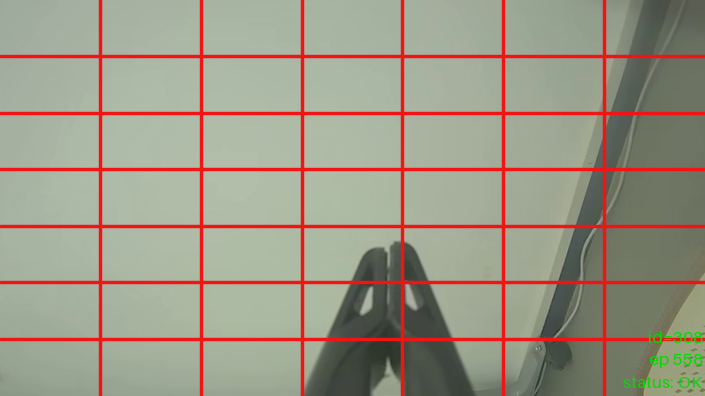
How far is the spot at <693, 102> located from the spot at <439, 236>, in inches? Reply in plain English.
Going straight from the spot at <693, 102> to the spot at <439, 236> covers 18.7 in.
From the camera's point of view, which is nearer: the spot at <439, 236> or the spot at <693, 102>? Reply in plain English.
Of the spot at <693, 102> and the spot at <439, 236>, the one nearer the lens is the spot at <693, 102>.
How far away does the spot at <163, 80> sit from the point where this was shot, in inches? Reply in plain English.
The estimated depth of the spot at <163, 80> from the camera is 26.8 in.
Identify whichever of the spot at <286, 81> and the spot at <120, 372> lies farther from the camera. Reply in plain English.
Comparing the spot at <286, 81> with the spot at <120, 372>, the object at greater depth is the spot at <120, 372>.
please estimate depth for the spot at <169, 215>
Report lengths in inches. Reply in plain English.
The spot at <169, 215> sits 31.3 in from the camera.
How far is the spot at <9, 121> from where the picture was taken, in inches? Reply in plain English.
The z-distance from the camera to the spot at <9, 121> is 27.5 in.
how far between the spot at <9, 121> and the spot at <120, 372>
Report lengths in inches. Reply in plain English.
Straight-line distance, the spot at <9, 121> to the spot at <120, 372>: 23.1 in.
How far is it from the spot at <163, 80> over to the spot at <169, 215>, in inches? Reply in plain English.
The spot at <169, 215> lies at a distance from the spot at <163, 80> of about 9.7 in.
